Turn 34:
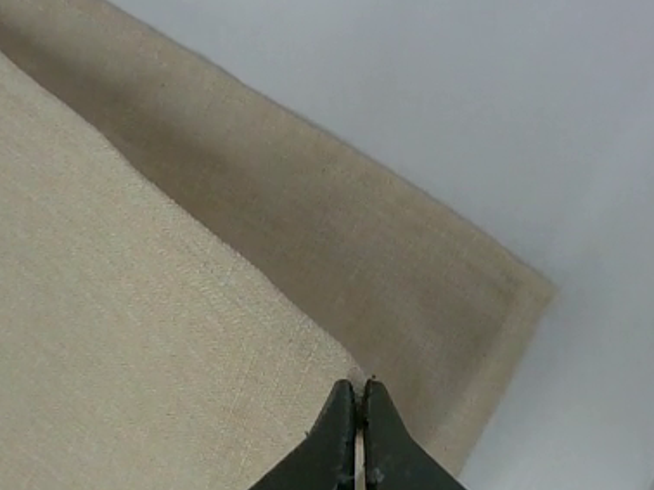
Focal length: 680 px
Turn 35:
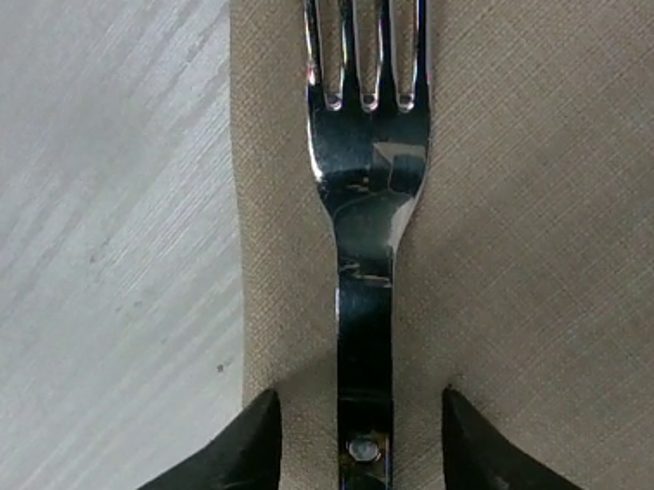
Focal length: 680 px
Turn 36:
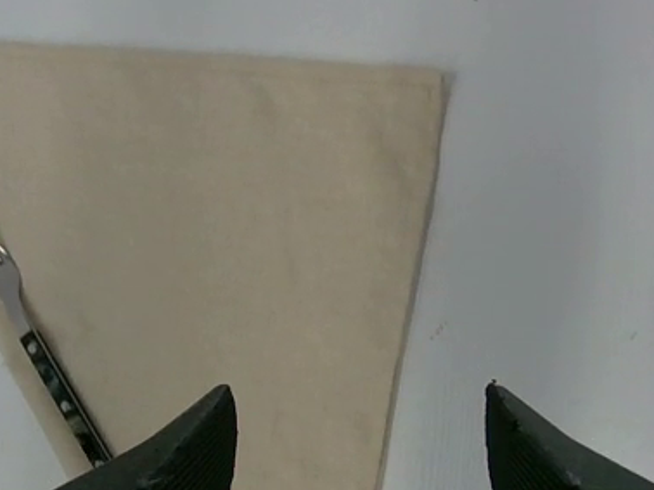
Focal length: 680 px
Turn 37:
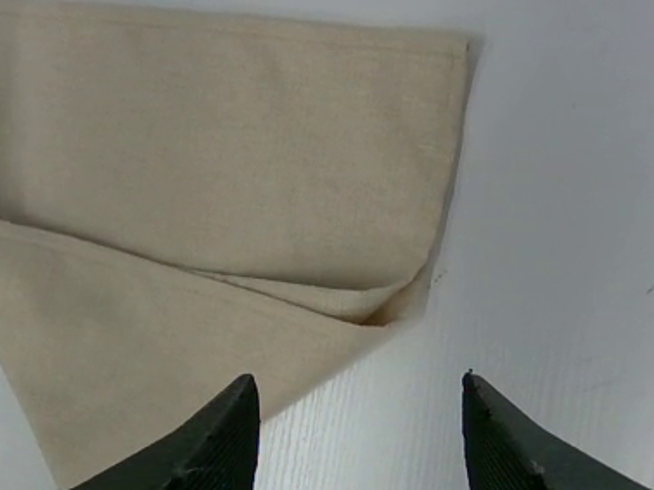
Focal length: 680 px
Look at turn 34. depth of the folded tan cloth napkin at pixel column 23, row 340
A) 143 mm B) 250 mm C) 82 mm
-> B
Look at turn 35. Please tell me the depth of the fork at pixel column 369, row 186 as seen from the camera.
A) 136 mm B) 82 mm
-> A
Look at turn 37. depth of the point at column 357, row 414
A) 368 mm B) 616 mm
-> A
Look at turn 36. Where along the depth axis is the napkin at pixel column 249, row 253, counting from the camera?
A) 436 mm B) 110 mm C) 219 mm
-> A
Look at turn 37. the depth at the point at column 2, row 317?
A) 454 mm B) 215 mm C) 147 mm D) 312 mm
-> A
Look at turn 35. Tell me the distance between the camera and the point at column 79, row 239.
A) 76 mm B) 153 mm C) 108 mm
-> B
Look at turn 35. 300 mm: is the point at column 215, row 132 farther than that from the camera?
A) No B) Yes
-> A
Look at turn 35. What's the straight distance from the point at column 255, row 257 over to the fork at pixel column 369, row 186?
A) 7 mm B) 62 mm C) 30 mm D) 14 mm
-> C
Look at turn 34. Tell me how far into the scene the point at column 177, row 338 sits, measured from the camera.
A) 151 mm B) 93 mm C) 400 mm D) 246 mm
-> D
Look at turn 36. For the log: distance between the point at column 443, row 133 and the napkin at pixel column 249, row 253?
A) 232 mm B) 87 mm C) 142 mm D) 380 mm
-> C
